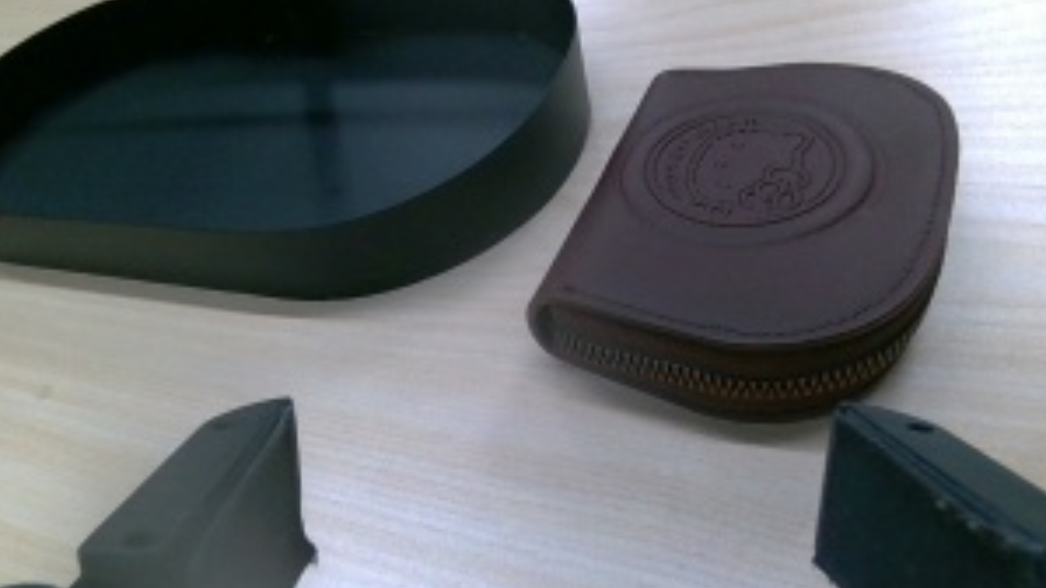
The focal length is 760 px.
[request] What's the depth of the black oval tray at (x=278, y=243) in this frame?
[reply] approx. 224 mm
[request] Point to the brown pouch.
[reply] (x=757, y=243)
